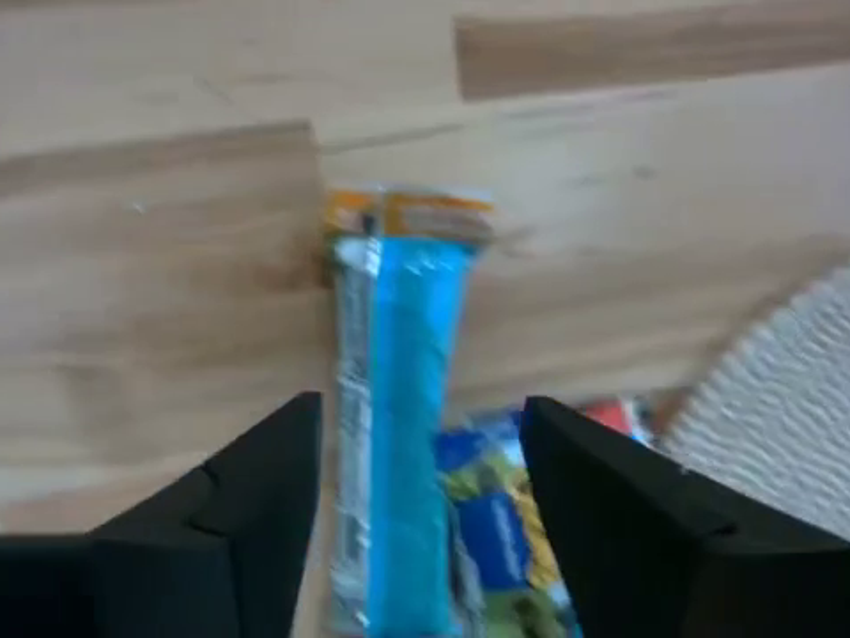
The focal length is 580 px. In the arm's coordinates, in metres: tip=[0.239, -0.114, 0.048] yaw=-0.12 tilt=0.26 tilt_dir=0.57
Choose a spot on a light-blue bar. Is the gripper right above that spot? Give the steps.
Light-blue bar: pixel (395, 374)
Going straight down, the gripper lands at: (393, 374)
Error right in the picture: about 0.001 m
Error up in the picture: about 0.000 m
Picture right, in the arm's axes = (cos(yaw), sin(yaw)) = (cos(-0.12), sin(-0.12)) = (0.993, -0.120)
Picture up, in the arm's axes = (-sin(yaw), cos(yaw)) = (0.120, 0.993)
Move = error right * picture right + error up * picture up = 0.001 * (0.993, -0.120) + 0.000 * (0.120, 0.993) = (0.001, 0.000) m
Target = tip + move = (0.239, -0.114) + (0.001, 0.000) = (0.240, -0.114) m
Distance to move = sqrt(0.001^2 + 0.000^2) = 0.001 m
Lined up (within 0.02 m)? 0.001 < 0.02, so yes
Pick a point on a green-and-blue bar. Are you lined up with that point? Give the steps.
Green-and-blue bar: pixel (500, 534)
Going straight down, the gripper lands at: (393, 374)
Error right in the picture: about 0.029 m
Error up in the picture: about -0.046 m
Picture right, in the arm's axes = (cos(yaw), sin(yaw)) = (cos(-0.12), sin(-0.12)) = (0.993, -0.120)
Picture up, in the arm's axes = (-sin(yaw), cos(yaw)) = (0.120, 0.993)
Move = error right * picture right + error up * picture up = 0.029 * (0.993, -0.120) + (-0.046) * (0.120, 0.993) = (0.023, -0.049) m
Target = tip + move = (0.239, -0.114) + (0.023, -0.049) = (0.262, -0.163) m
Distance to move = sqrt(0.023^2 + (-0.049)^2) = 0.054 m
Lined up (within 0.02 m)? 0.054 >= 0.02, so no
